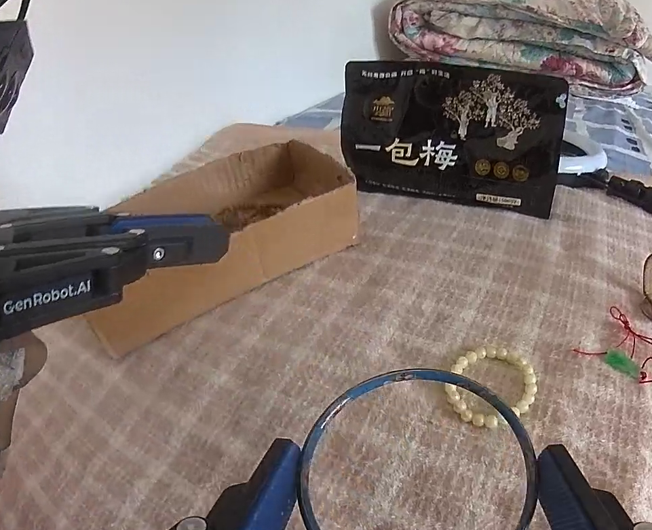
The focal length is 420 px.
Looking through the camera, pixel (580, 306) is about 28 centimetres away.
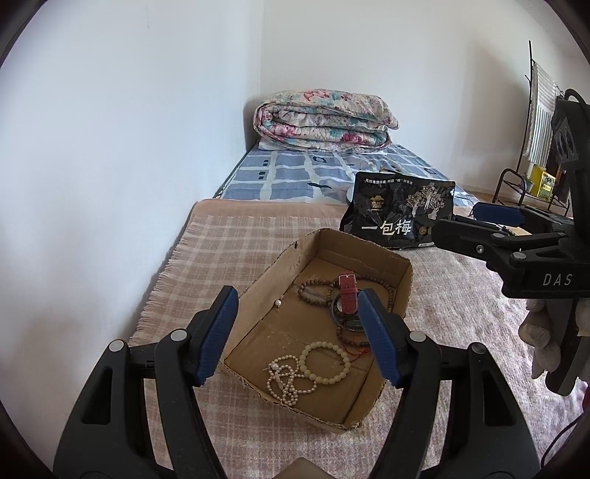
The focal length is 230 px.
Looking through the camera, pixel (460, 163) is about 159 centimetres away.
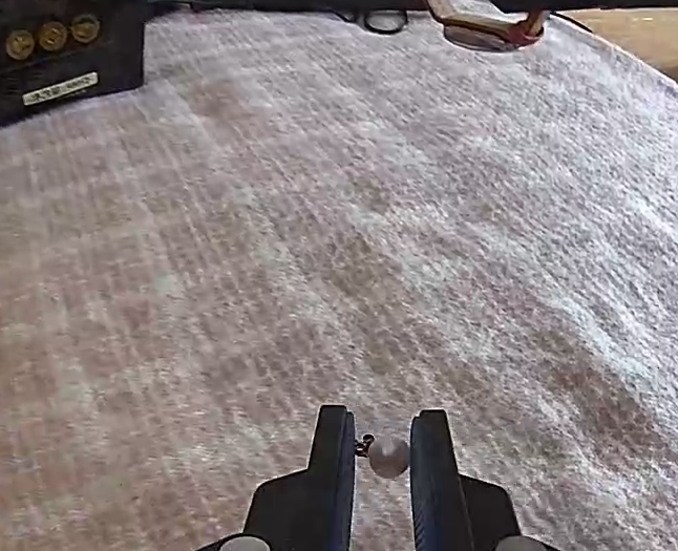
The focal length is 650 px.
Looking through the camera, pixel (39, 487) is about 19 centimetres away.
